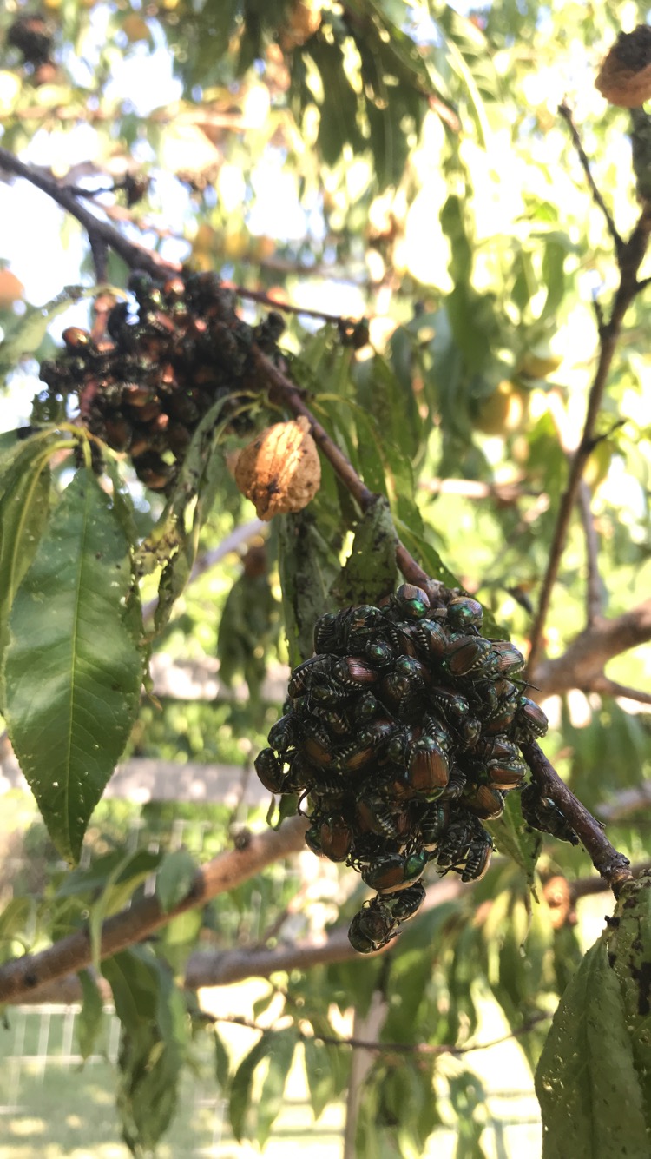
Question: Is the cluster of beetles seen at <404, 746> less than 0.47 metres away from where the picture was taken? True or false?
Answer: True.

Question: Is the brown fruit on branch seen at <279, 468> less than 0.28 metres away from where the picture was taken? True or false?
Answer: False.

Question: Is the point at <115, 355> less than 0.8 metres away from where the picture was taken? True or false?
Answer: True.

